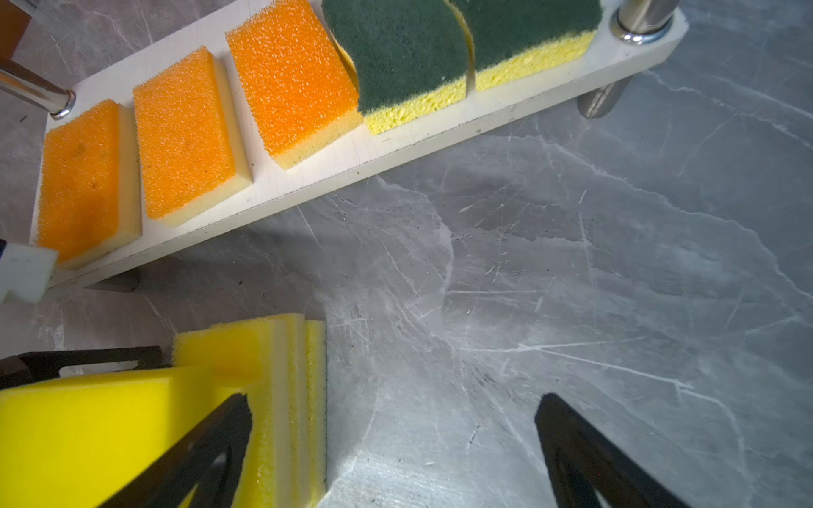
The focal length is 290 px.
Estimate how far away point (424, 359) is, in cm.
21.4
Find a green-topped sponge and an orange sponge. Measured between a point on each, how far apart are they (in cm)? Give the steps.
Green-topped sponge: at (399, 39), depth: about 17.3 cm
Orange sponge: at (190, 143), depth: about 19.9 cm
Difference in the image plane: about 15.4 cm
Depth difference = 19.9 - 17.3 = 2.6 cm
Straight-line distance = sqrt(difference in the image plane^2 + depth difference^2) = sqrt(15.4^2 + 2.6^2) = 15.6 cm
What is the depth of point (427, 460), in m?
0.198
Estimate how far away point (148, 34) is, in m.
0.394
